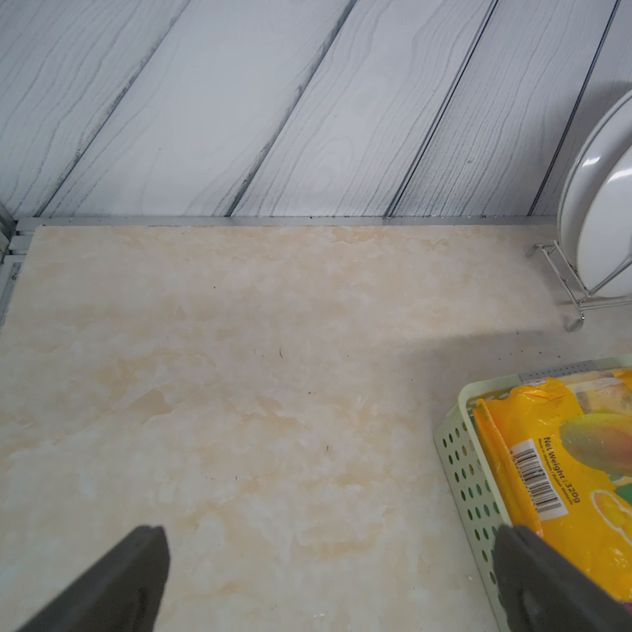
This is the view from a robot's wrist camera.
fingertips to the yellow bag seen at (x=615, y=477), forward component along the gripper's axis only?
0.11 meters
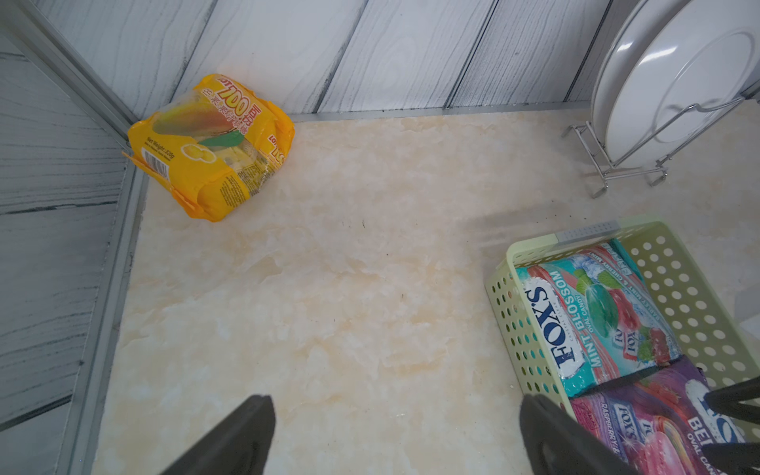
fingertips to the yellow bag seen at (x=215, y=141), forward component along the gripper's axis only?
0.29 meters
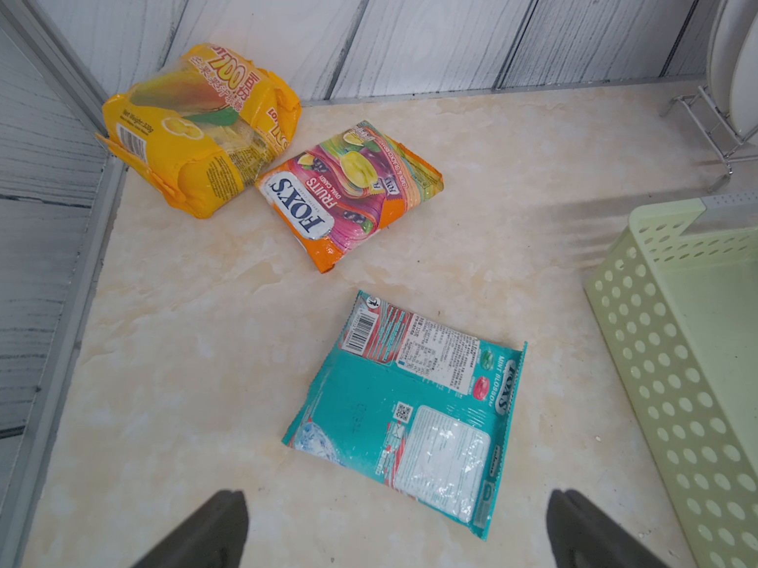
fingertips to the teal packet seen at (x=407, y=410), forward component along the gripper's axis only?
0.13 meters
